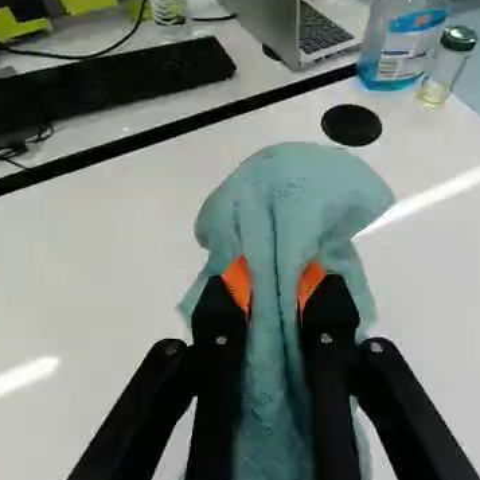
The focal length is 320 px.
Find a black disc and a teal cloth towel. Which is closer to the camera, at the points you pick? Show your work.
Black disc: at (352, 125), depth ≈ 48.1 cm
Teal cloth towel: at (291, 209), depth ≈ 14.1 cm
Compare the depths: 14.1 < 48.1
Answer: teal cloth towel
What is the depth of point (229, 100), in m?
0.506
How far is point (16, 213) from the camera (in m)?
0.395
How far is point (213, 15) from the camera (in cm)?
64.3
